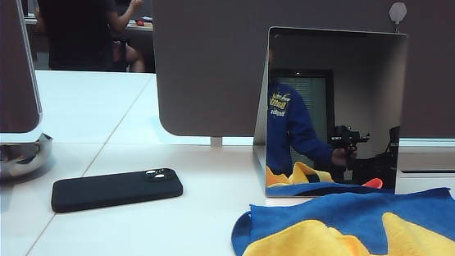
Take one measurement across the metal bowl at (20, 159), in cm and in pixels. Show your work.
True size ≈ 4.3 cm
Edges: (22, 143), (29, 172)
Apparent size = sqrt((29 - 22)^2 + (172 - 143)^2) = 30 px
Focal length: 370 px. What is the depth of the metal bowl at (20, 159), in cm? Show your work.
Depth = focal length * true size / apparent size = 370 * 4.3 / 30 = 53.0 cm
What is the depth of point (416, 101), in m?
0.721
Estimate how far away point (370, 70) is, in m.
0.524
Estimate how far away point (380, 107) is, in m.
0.538
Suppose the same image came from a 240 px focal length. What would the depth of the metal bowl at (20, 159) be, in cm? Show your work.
Depth = focal length * true size / apparent size = 240 * 4.3 / 30 = 34.4 cm
